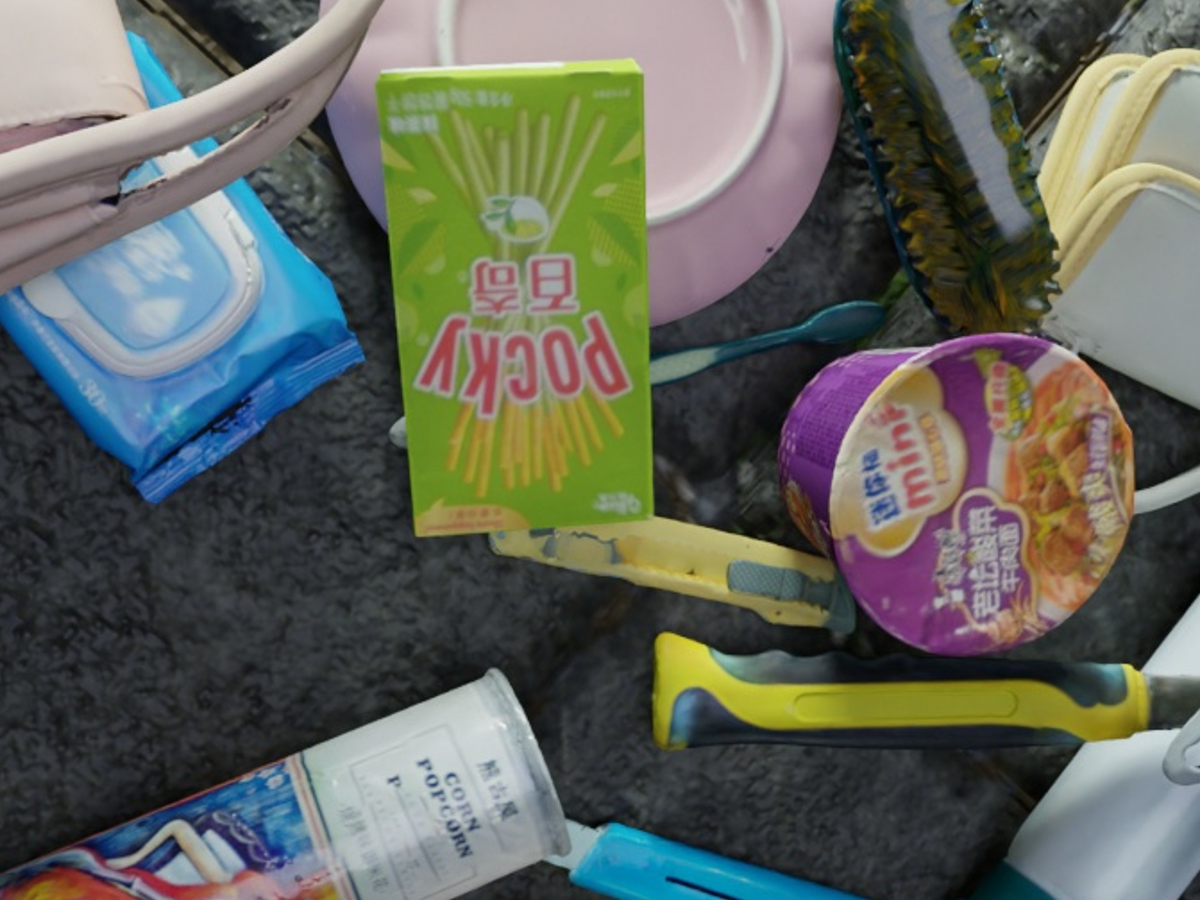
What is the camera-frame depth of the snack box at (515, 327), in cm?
55.2
